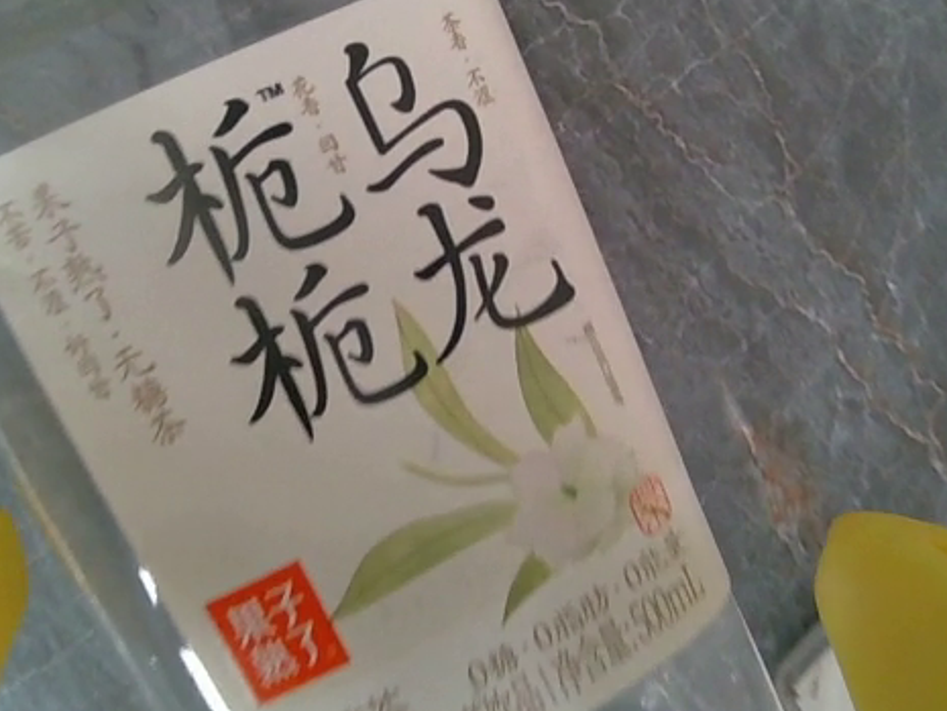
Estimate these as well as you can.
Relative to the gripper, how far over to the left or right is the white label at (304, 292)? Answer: 1.1 centimetres to the left
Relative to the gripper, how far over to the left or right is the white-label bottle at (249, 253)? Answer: 1.6 centimetres to the left
